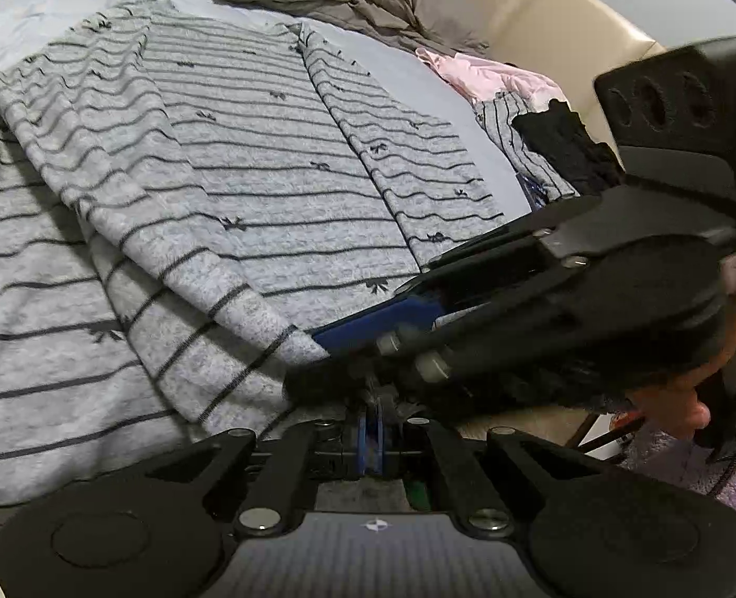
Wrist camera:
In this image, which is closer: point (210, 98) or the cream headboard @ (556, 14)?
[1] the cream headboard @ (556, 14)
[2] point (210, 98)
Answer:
2
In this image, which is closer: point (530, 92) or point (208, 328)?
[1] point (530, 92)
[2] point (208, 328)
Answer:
2
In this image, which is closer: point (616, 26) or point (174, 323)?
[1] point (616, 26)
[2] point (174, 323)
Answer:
2
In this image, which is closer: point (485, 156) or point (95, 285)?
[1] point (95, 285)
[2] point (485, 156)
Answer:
1
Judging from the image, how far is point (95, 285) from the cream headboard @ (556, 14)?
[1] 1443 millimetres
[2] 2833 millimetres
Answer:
1
